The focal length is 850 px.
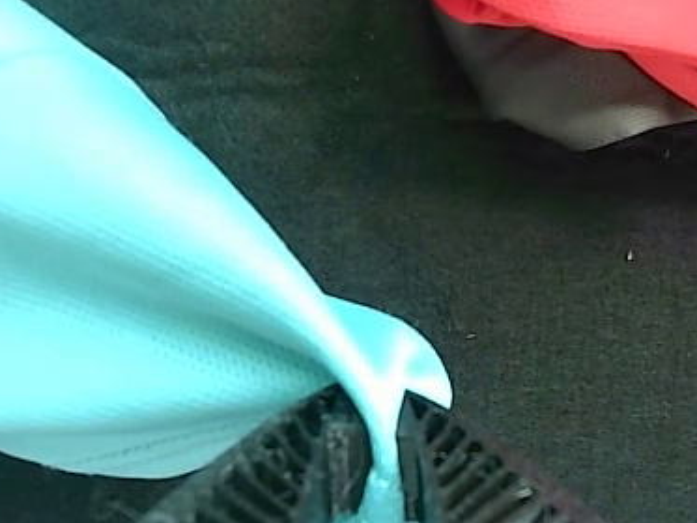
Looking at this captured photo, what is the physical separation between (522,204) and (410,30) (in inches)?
2.23

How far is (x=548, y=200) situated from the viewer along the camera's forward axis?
0.776 feet

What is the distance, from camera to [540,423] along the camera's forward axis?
23.7 cm

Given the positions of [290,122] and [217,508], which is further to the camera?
[290,122]

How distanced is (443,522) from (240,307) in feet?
0.169

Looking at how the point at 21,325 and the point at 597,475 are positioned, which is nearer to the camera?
the point at 21,325

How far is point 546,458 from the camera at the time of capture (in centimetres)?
23.8

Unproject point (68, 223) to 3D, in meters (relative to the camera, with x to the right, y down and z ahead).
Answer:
(-0.044, -0.006, 0.137)

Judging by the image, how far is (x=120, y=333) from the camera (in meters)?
0.144

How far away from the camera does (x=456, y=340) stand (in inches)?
9.17

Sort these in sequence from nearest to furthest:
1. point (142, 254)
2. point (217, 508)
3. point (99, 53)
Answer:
point (217, 508) < point (142, 254) < point (99, 53)

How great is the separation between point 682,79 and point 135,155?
0.117 meters

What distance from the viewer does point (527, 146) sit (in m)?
0.235

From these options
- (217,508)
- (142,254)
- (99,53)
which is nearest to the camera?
(217,508)

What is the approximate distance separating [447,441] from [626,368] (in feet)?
0.469

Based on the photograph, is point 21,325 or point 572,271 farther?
point 572,271

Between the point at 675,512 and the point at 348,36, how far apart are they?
0.166 m

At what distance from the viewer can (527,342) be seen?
236 mm

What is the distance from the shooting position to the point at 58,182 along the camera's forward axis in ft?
0.449

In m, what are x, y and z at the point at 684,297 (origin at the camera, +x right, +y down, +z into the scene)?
(0.099, 0.011, 0.244)

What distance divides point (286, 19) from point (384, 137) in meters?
0.039

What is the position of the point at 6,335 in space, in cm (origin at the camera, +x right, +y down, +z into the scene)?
(-5.8, 1.3, 14.9)

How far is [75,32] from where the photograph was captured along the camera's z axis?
0.217 metres
